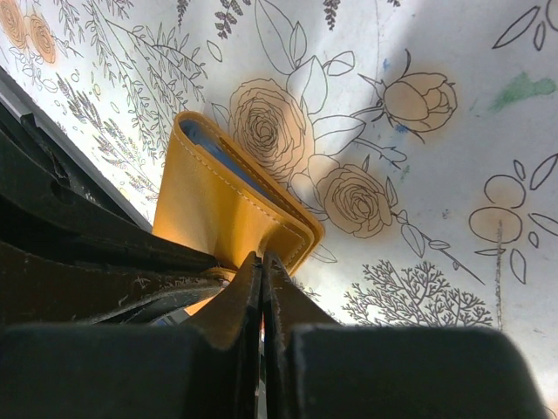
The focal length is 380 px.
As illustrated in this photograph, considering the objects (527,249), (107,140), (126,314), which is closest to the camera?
(527,249)

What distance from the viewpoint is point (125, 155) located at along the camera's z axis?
0.217m

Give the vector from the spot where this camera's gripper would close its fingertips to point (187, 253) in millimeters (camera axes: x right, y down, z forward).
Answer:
(-31, -2, 1)

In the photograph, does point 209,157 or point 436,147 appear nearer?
point 436,147

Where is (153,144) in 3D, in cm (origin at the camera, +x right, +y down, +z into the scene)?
(-6.5, -3.4, 19.3)

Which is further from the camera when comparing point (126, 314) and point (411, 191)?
point (126, 314)

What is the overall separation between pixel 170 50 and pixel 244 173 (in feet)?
0.197

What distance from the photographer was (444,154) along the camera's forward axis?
0.341 feet

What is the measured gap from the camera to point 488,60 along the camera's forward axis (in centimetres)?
8.9

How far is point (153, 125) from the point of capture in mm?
186

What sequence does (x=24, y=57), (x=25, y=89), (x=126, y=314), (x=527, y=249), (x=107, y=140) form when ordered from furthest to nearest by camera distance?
(x=25, y=89) > (x=24, y=57) > (x=107, y=140) > (x=126, y=314) > (x=527, y=249)

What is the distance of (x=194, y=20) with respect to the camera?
0.456 feet

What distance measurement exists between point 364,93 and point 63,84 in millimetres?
203

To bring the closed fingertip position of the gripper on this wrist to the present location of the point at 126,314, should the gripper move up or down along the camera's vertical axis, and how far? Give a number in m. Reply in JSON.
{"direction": "down", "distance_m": 0.018}

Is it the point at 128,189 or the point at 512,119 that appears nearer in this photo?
the point at 512,119

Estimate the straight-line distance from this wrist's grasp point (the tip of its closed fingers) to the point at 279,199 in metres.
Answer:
0.025

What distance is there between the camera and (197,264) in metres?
0.153

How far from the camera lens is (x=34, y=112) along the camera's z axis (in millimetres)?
281

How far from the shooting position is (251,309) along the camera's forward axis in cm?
9.0

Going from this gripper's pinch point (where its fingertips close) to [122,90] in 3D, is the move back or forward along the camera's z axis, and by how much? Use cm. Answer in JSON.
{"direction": "forward", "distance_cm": 4.0}

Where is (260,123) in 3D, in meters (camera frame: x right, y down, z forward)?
(-0.007, -0.032, 0.140)

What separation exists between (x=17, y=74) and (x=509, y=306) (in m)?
0.328

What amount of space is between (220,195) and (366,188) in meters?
0.058

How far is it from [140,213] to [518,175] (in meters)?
0.205

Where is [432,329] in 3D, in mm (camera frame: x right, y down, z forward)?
(14, 11, 34)

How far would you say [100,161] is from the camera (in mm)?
241

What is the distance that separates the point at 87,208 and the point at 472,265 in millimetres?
118
